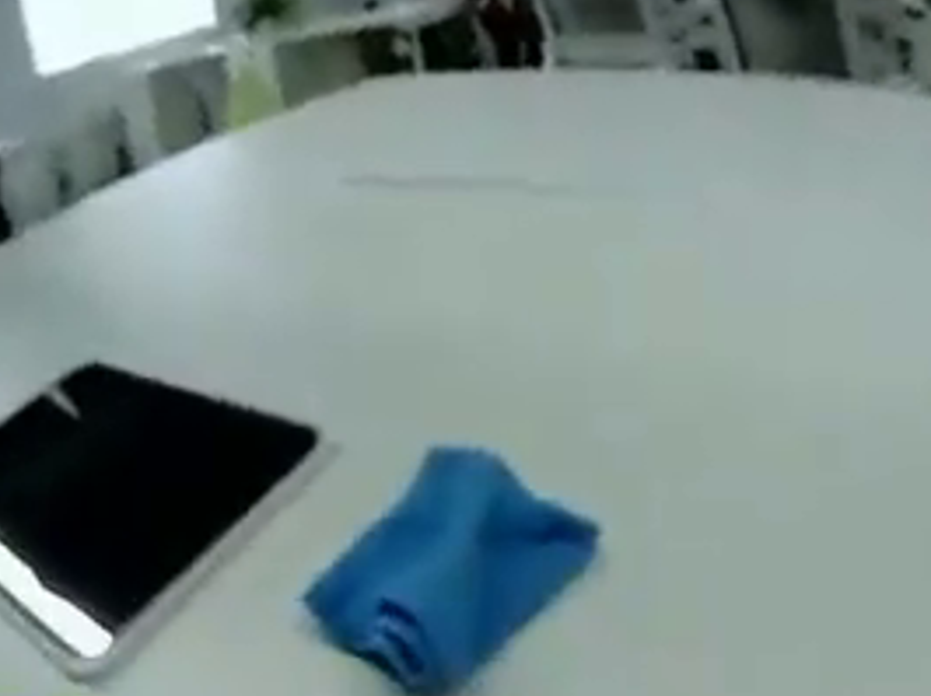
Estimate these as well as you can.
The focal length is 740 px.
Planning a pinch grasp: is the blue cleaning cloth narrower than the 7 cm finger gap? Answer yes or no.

yes

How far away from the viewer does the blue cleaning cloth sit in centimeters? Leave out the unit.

22.3

